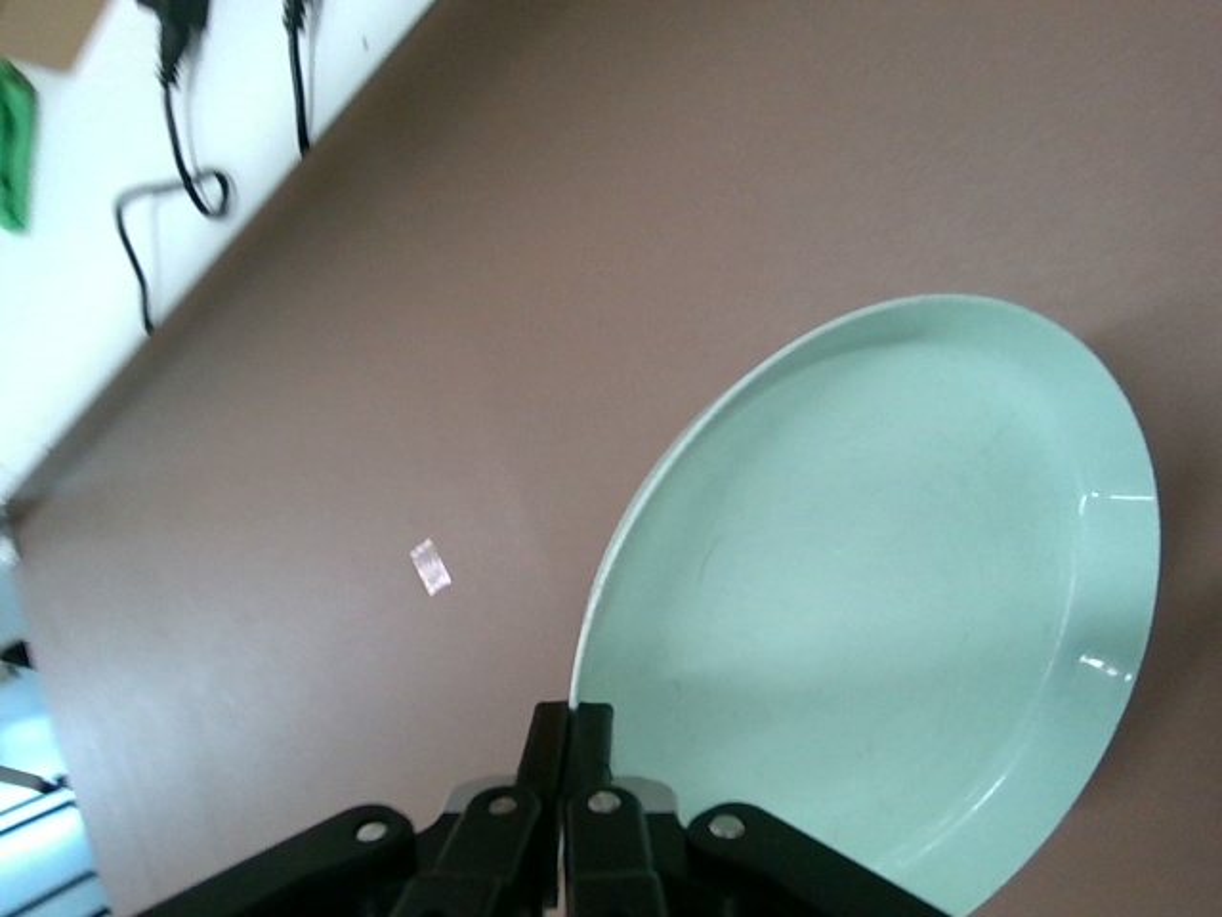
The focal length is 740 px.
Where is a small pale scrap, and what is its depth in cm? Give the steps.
Position in the image: (430, 568)
Edges: (419, 545), (441, 589)
Apparent size = sqrt((441 - 419)^2 + (589 - 545)^2) = 49 px
Real size: about 3.1 cm
Depth = focal length * real size / apparent size = 740 * 3.1 / 49 = 46.8 cm
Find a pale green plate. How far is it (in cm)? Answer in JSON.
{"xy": [871, 602], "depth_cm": 19.3}
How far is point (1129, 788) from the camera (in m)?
0.274
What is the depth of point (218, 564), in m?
0.589
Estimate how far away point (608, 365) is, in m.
0.369
